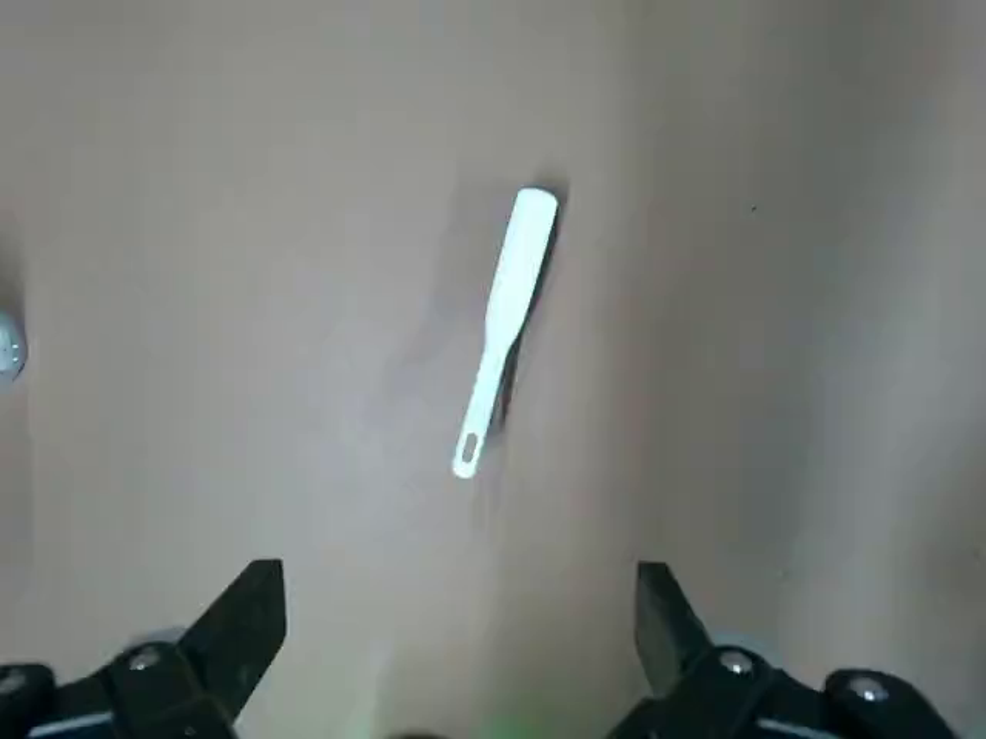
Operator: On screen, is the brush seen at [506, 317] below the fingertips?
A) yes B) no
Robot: B) no
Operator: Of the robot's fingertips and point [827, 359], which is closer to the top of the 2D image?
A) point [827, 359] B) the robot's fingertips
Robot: A) point [827, 359]
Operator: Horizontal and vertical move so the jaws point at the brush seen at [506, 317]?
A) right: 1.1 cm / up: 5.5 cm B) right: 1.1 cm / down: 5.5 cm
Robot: A) right: 1.1 cm / up: 5.5 cm
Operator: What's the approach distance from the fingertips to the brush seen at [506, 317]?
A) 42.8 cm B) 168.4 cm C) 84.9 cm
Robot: A) 42.8 cm
